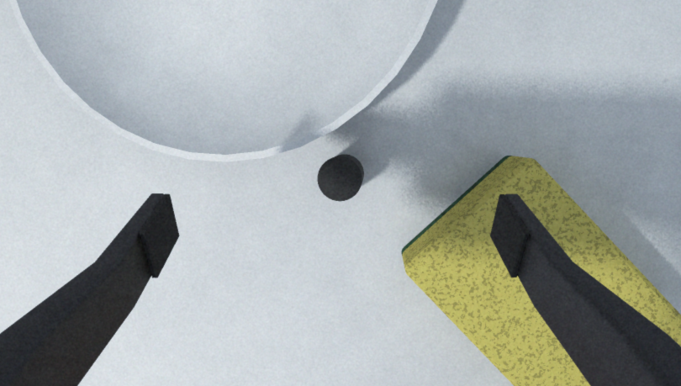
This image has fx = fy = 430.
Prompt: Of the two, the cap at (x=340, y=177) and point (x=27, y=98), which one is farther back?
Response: point (x=27, y=98)

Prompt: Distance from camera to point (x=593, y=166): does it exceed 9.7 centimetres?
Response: yes

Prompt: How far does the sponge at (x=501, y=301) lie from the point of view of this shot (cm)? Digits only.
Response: 18.6

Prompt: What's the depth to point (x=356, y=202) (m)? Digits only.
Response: 0.219

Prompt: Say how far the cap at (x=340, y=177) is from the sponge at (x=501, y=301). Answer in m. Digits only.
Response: 0.087

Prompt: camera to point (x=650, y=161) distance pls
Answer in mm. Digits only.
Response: 205

